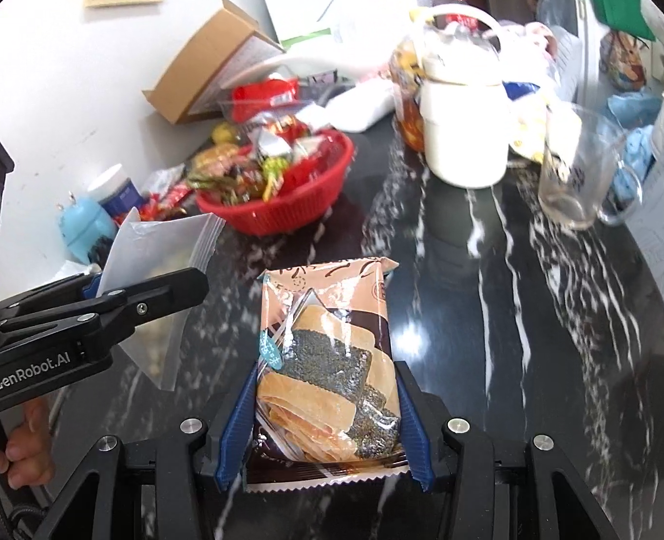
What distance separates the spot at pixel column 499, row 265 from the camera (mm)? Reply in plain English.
The camera sees the spot at pixel column 499, row 265 at a depth of 224 millimeters.
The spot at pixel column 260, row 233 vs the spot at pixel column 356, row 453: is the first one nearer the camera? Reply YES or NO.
NO
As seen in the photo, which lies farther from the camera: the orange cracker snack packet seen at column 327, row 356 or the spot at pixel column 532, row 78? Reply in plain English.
Between the spot at pixel column 532, row 78 and the orange cracker snack packet seen at column 327, row 356, the one that lies farther from the camera is the spot at pixel column 532, row 78.
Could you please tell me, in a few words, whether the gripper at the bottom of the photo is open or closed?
Closed around an object
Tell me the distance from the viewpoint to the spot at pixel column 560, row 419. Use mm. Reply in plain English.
The range from the camera to the spot at pixel column 560, row 419 is 131 millimeters.
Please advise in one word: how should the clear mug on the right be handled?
Carefully
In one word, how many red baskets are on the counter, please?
One
